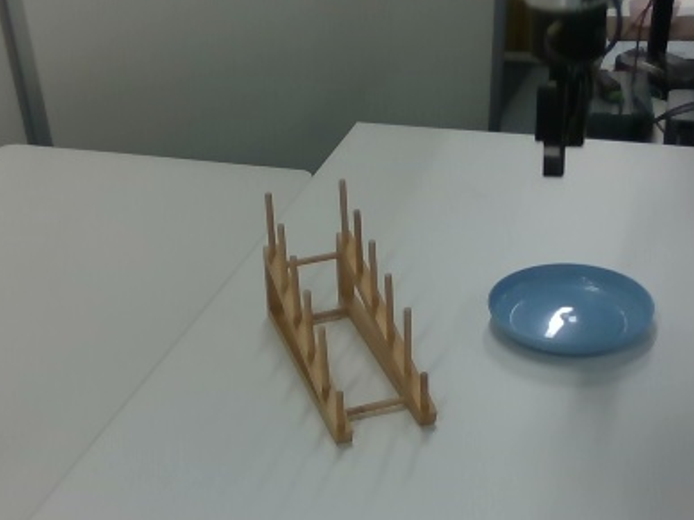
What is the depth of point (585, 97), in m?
1.182
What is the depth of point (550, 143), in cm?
112.7
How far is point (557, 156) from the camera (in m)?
1.146
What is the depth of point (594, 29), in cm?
109.6
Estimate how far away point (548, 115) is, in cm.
111.2
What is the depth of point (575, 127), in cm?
122.3
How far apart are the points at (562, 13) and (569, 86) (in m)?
0.073
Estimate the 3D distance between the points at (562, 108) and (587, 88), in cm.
8.2
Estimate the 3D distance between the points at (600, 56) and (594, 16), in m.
0.041
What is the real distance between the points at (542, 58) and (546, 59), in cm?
0.5
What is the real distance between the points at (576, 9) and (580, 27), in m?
0.017
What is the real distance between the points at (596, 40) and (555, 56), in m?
0.043
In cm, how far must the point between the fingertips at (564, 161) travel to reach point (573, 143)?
4.5
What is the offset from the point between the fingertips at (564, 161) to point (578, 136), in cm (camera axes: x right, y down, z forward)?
2.2, -3.4, 2.3
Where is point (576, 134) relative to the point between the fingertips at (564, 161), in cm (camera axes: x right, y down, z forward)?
2.0, -3.6, 2.3
